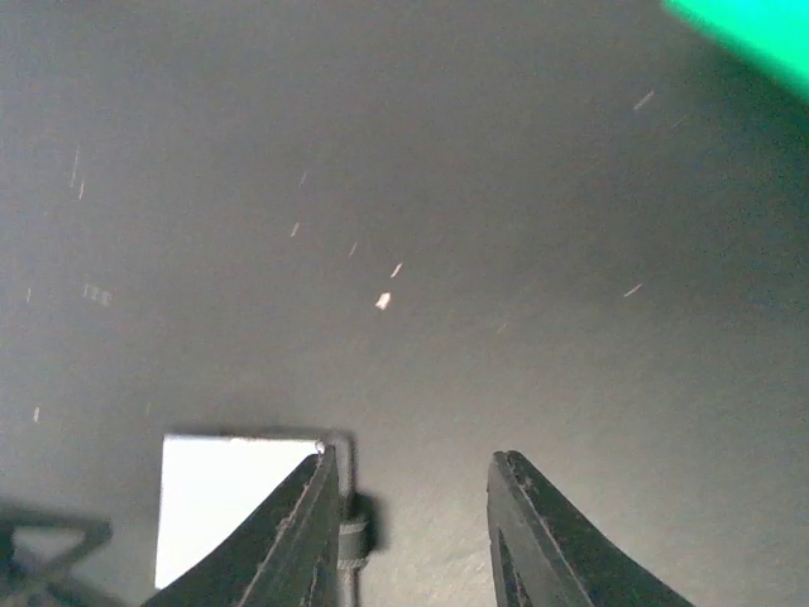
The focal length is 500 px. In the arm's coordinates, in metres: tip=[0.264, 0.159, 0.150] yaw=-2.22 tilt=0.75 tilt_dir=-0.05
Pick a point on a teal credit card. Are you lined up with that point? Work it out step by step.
Teal credit card: at (765, 32)
Where the gripper would land, going straight down: (559, 420)
Offset right in the picture ≈ 0.081 m
Offset up in the picture ≈ 0.134 m
Picture right, in the arm's axes = (cos(yaw), sin(yaw)) = (cos(-2.22), sin(-2.22)) = (-0.605, -0.797)
Picture up, in the arm's axes = (-sin(yaw), cos(yaw)) = (0.797, -0.605)
Move = offset right × picture right + offset up × picture up = 0.081 × (-0.605, -0.797) + 0.134 × (0.797, -0.605) = (0.058, -0.146) m
Goal = tip + move = (0.264, 0.159) + (0.058, -0.146) = (0.322, 0.013) m
Length of the move = √(0.058² + (-0.146)²) = 0.157 m
Lined up (within 0.02 m)? 0.157 ≥ 0.02, so no
